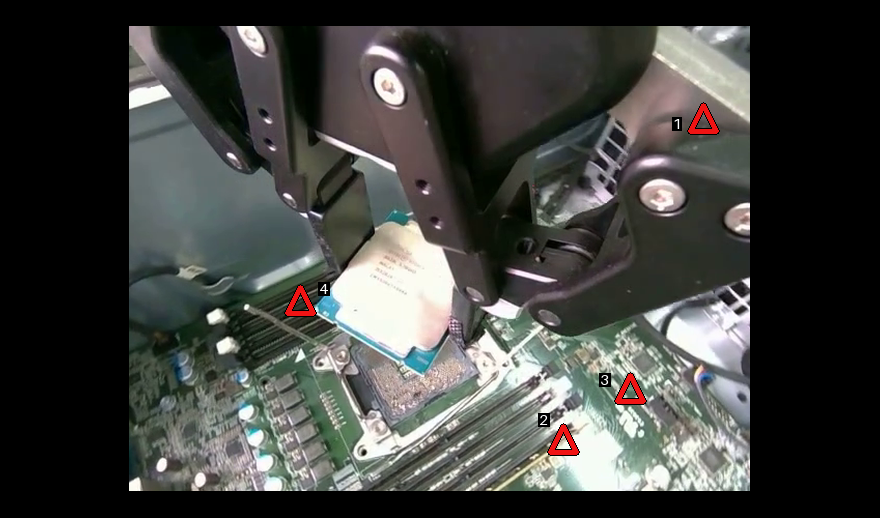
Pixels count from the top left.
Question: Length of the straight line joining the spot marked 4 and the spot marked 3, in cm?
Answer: About 20.8 cm

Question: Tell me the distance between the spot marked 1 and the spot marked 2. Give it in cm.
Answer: About 20.6 cm

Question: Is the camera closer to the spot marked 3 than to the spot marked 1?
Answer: No

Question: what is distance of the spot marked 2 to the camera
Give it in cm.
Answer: About 22.5 cm

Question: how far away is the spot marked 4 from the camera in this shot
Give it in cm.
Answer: About 26.0 cm

